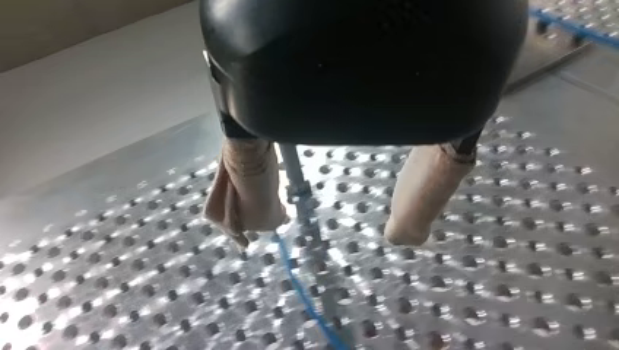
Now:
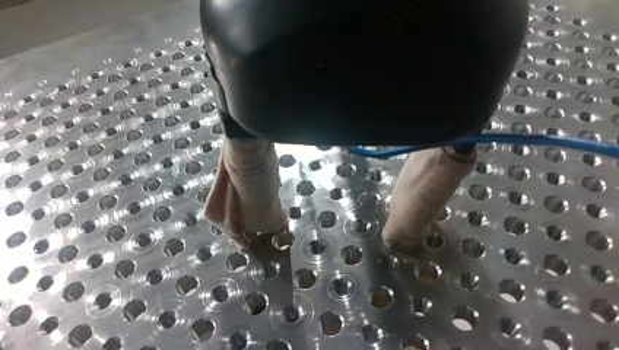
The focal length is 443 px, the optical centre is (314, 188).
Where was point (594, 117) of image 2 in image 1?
[576, 274]
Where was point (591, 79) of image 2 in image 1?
[569, 225]
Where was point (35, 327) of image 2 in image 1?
out of view
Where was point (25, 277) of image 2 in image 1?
out of view
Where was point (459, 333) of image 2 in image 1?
out of view
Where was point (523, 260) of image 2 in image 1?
out of view
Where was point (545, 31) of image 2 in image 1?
[517, 164]
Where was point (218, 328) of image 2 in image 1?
out of view
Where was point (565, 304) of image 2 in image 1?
out of view
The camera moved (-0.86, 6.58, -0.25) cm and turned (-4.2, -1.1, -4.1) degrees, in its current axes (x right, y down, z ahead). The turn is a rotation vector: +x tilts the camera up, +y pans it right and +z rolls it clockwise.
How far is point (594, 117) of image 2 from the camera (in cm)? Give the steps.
Same point in image 1: (576, 274)
Lens distortion: small
With the camera's turn undone = (576, 274) rotated by (4.2, 1.1, 4.1) degrees = (578, 260)
Parallax in y = 260 - 117 = 143 px
Pixels from centre = 260 - 188 = 72 px
Depth = (focal length · move down - pixels from centre · move ahead) / parallax = (443 · 6.58 - 72 · (-0.25)) / 143 = (2914.94 - (-18)) / 143 = 2932.94 / 143 = 20.5 cm
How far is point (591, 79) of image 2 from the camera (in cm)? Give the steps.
Same point in image 1: (569, 225)
Lens distortion: small
With the camera's turn undone = (569, 225) rotated by (4.2, 1.1, 4.1) degrees = (577, 211)
Parallax in y = 211 - 79 = 132 px
Pixels from centre = 211 - 188 = 23 px
Depth = (focal length · move down - pixels from centre · move ahead) / parallax = (443 · 6.58 - 23 · (-0.25)) / 132 = (2914.94 - (-5.75)) / 132 = 2920.69 / 132 = 22.1 cm
